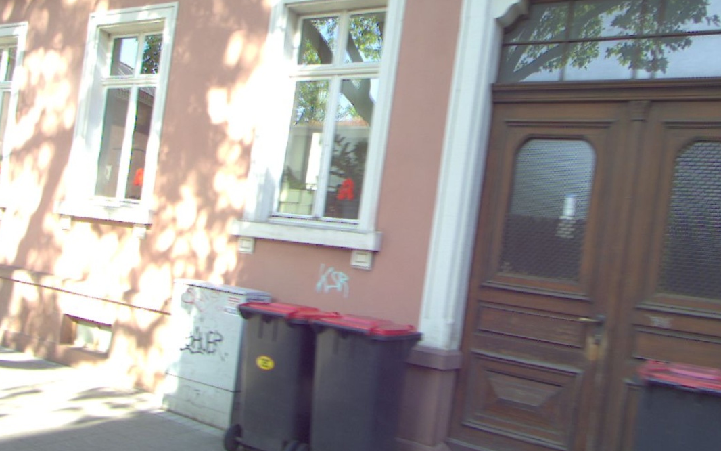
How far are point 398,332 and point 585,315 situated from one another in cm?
128

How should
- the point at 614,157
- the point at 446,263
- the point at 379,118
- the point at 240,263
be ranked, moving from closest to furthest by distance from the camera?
the point at 614,157, the point at 446,263, the point at 379,118, the point at 240,263

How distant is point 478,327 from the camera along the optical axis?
4920mm

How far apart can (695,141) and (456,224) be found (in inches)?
64.0

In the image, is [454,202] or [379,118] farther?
[379,118]

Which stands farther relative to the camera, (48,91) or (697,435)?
(48,91)

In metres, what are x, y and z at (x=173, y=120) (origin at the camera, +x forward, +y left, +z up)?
(6.54, 1.81, 0.96)

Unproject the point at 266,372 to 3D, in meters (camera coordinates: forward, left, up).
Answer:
(4.49, 0.65, -0.96)

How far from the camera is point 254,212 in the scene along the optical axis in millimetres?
5873

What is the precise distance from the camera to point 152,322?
6245 mm

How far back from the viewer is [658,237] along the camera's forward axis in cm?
438

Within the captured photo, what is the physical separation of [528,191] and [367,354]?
304cm

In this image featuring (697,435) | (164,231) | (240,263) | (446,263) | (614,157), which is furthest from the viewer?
(164,231)

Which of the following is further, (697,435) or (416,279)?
(416,279)

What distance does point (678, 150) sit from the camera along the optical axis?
4.39 metres

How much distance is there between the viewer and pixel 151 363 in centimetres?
620

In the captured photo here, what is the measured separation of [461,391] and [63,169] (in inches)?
197

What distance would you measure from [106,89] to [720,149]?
19.5 feet

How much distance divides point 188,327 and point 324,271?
1.23 metres

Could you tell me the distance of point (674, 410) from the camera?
343 centimetres

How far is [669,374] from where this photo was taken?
140 inches

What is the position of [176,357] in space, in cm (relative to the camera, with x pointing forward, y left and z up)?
(556, 156, -107)

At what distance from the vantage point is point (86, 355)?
6679mm
